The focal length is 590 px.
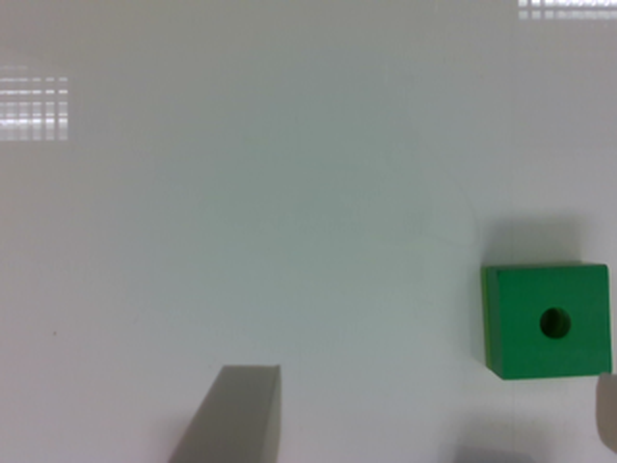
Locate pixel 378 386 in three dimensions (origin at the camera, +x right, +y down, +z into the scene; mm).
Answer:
(40, 92, 347)

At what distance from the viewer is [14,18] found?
13.48 inches

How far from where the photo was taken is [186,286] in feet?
1.133

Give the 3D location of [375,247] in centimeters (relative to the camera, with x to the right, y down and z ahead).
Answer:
(3.8, 1.0, 34.5)

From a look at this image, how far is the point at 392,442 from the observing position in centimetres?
34.8

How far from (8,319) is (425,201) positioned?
9.88 inches

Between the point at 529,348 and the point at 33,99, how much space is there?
0.309m

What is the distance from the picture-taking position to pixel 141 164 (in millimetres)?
344

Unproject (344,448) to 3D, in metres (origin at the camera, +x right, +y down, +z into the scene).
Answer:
(0.020, 0.128, 0.348)

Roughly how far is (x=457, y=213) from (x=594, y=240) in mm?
81

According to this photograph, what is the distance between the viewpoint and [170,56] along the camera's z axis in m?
0.343

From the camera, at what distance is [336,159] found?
344 millimetres

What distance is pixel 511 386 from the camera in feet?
1.139

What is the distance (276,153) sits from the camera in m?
0.344

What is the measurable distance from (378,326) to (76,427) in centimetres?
18.5

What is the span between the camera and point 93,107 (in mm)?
343

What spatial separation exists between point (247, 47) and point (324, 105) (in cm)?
5.5

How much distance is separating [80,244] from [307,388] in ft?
0.514
